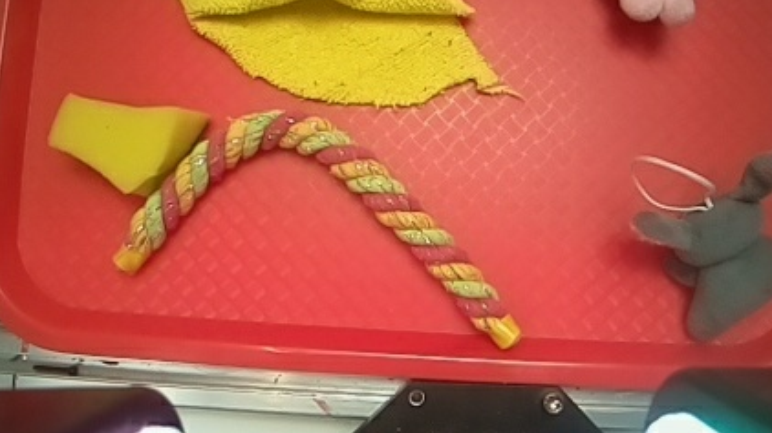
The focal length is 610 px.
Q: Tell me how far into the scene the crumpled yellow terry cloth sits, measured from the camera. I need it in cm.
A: approximately 28.9 centimetres
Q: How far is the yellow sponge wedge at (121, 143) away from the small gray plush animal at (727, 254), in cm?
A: approximately 27.2 centimetres
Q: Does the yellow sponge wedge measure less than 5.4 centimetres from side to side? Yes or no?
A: yes
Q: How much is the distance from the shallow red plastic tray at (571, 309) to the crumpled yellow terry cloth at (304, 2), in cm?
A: approximately 19.3 centimetres
